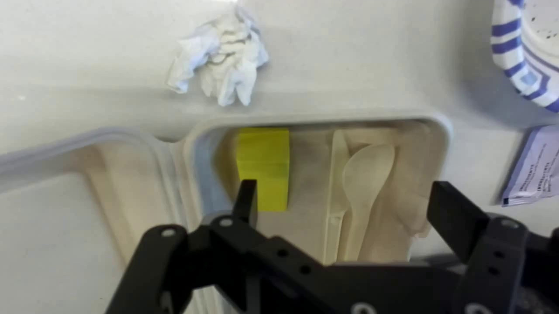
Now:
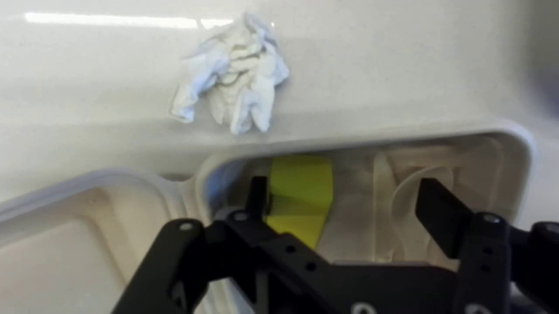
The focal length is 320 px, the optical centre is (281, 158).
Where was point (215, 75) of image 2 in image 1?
[207, 55]
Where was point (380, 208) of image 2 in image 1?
[335, 176]
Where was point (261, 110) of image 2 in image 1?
[244, 87]
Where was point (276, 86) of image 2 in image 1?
[257, 68]
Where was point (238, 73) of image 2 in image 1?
[226, 54]
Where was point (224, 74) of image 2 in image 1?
[214, 55]
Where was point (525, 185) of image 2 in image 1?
[444, 161]
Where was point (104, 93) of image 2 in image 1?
[102, 60]
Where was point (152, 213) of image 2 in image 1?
[144, 169]
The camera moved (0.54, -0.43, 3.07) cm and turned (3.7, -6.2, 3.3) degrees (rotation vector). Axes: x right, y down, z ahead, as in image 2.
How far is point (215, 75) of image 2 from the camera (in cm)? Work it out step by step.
Same point in image 1: (207, 55)
Lens distortion: small
With the camera's turn undone = (207, 55) rotated by (-3.7, 6.2, -3.3) degrees = (239, 82)
Shift in x = 239 - 215 = 24 px
Pixels from centre = 239 - 281 = -42 px
Depth = (focal length × move right - pixels from centre × move ahead) / shift = (320 × 0.54 - (-42) × 3.07) / 24 = (172.8 - (-128.94)) / 24 = 301.74 / 24 = 12.6 cm
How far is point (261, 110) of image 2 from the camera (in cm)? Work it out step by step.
Same point in image 1: (244, 87)
Lens distortion: small
With the camera's turn undone = (244, 87) rotated by (-3.7, 6.2, -3.3) degrees = (276, 110)
Shift in x = 276 - 261 = 15 px
Pixels from centre = 276 - 281 = -5 px
Depth = (focal length × move right - pixels from centre × move ahead) / shift = (320 × 0.54 - (-5) × 3.07) / 15 = (172.8 - (-15.35)) / 15 = 188.15 / 15 = 12.5 cm
